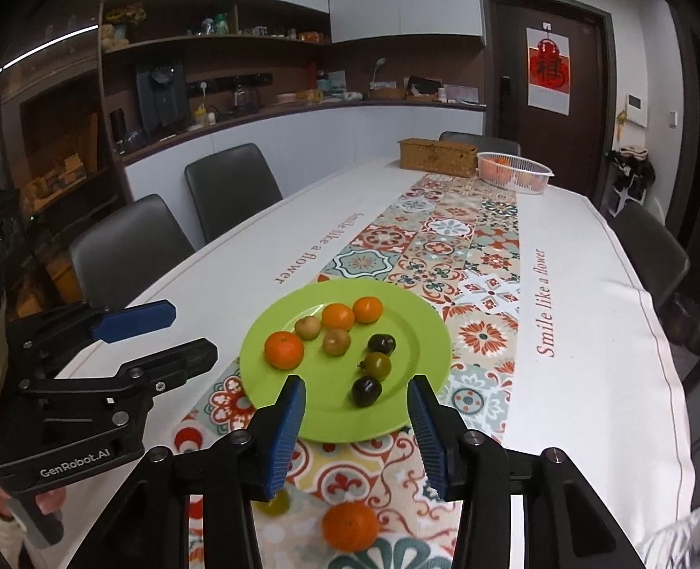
**In three-dimensional space, how far apart are the orange at (x=350, y=527) and the green plate at (x=399, y=310)?
A. 11.6 centimeters
B. 23.9 centimeters**
B.

**Taking depth into account, what's the distance between the dark plum at (x=366, y=390) and point (x=530, y=345)?
A. 9.9 centimeters
B. 42.6 centimeters
C. 20.6 centimeters**
C.

**Distance of point (x=159, y=298) from the lens?
A. 16.7 centimeters
B. 42.9 centimeters
C. 68.7 centimeters
D. 26.7 centimeters**
B.

**Give me the direct distance from point (x=302, y=201) to point (x=159, y=298).
A. 19.9 centimeters
B. 43.3 centimeters
C. 63.8 centimeters
D. 29.4 centimeters**
B.

**What is the Euclidean distance between point (x=552, y=292) and point (x=264, y=521)?
A. 21.4 centimeters
B. 45.7 centimeters**
B.

**How much more distant from the viewpoint is point (x=264, y=521) than the orange at (x=350, y=527)?
A. 8.7 centimeters
B. 4.6 centimeters
C. 2.4 centimeters
D. 16.5 centimeters**
C.

